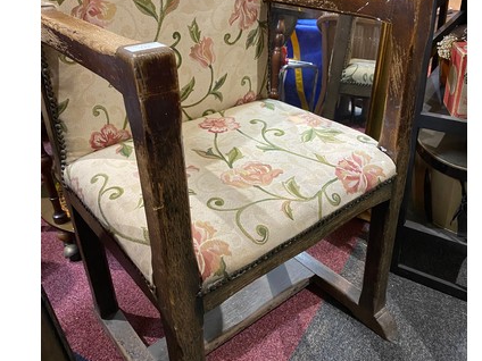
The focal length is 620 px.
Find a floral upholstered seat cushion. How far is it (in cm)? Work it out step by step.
Location: (239, 184)
Opposite edges: (91, 209), (389, 159)
Size in pixels = √((389 - 91)² + (209 - 159)²) = 302 px
Physical size ≈ 53.5 cm
Depth = focal length × physical size / size in pixels = 620 × 53.5 / 302 = 109.8 cm
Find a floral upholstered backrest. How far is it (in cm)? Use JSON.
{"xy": [166, 16], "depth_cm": 120.8}
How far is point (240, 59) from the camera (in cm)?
135.6
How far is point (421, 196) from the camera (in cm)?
165.1
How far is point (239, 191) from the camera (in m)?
1.061
